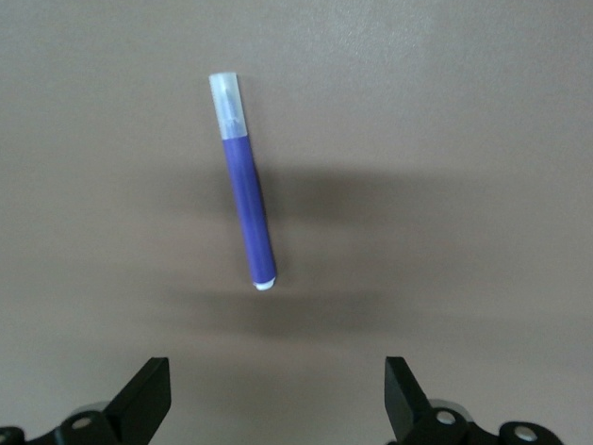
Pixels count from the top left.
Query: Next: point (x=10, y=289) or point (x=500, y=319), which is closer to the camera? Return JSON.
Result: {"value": "point (x=500, y=319)"}
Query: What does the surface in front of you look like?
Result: A plain, smooth greyish surface
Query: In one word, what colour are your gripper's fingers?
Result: Black
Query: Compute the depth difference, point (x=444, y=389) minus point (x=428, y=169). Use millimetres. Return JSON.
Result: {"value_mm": 44}
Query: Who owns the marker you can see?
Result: Can't tell from the photo
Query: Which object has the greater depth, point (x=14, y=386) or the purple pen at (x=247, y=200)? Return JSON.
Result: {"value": "point (x=14, y=386)"}
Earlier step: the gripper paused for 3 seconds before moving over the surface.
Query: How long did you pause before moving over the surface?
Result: 3 seconds
